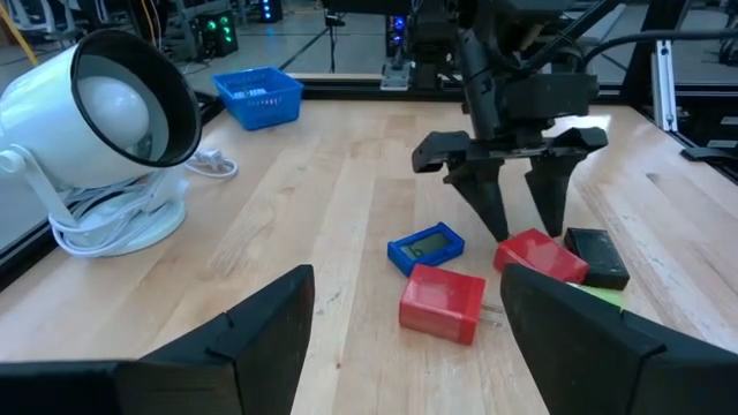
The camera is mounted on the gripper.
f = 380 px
<question>Planning a pinch grasp: is the red cube @ (444, 293) narrower than the 1 in finger gap? (Y/N)</question>
<answer>N.</answer>
